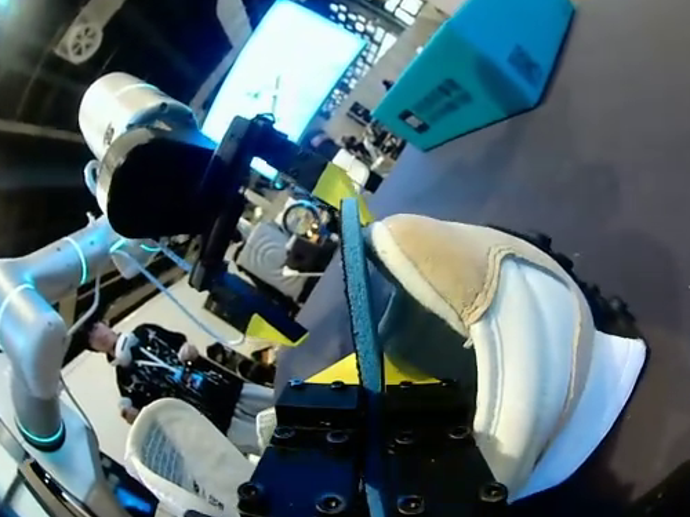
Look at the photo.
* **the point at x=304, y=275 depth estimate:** 289 cm
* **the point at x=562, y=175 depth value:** 17 cm
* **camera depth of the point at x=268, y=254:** 310 cm
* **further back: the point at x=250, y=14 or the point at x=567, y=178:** The point at x=250, y=14
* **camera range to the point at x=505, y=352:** 7 cm
